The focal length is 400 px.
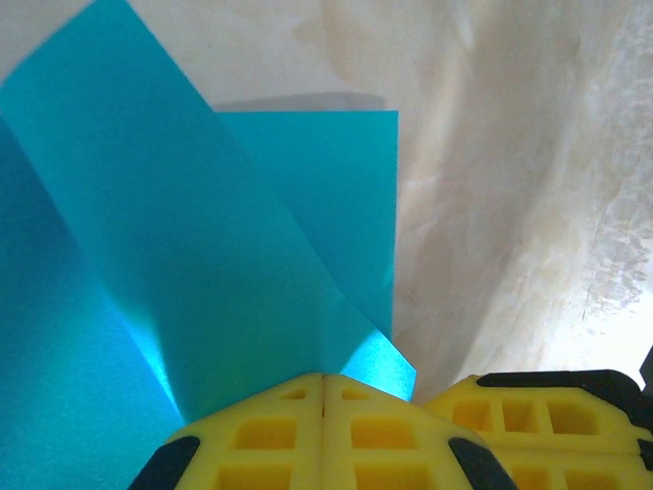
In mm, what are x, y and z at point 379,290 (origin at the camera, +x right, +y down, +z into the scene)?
(15, 11, 103)

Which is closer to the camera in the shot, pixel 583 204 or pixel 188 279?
pixel 188 279

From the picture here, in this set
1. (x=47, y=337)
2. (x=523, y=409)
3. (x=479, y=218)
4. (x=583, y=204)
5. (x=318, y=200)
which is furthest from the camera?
(x=583, y=204)

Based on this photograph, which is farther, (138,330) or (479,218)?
(479,218)

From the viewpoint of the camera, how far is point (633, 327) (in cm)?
35.4

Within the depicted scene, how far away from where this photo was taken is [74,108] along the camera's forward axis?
2.09 inches

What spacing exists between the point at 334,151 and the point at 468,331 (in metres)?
0.09

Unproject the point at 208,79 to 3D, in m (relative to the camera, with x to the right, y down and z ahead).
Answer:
(-0.018, -0.028, 0.065)

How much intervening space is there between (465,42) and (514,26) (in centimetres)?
3.1

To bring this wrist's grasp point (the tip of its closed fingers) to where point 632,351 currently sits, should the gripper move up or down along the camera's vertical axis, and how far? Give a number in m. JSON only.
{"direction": "down", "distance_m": 0.063}

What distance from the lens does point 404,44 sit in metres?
0.10

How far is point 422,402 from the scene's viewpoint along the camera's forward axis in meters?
0.13

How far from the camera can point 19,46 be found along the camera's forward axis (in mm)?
49

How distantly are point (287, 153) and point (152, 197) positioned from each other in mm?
27

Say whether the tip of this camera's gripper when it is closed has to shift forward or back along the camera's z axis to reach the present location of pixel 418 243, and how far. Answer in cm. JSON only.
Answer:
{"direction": "forward", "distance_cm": 1.9}

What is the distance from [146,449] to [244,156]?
0.05m

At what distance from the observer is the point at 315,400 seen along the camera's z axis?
0.08 m

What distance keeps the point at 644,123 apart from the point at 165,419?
318mm

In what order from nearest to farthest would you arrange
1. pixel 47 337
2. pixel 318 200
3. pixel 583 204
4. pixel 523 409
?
pixel 47 337
pixel 318 200
pixel 523 409
pixel 583 204

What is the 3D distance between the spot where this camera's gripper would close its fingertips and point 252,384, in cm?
2.1

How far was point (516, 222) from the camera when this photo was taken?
15.3cm

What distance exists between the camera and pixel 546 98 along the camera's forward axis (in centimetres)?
15.2

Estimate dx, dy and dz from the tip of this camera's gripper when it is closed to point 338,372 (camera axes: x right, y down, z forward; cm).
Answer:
(0.4, -0.5, 0.2)

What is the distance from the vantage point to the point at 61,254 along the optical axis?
2.17 inches

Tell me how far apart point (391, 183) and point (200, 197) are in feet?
0.16

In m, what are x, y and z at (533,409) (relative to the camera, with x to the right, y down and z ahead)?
(0.057, 0.043, 0.107)
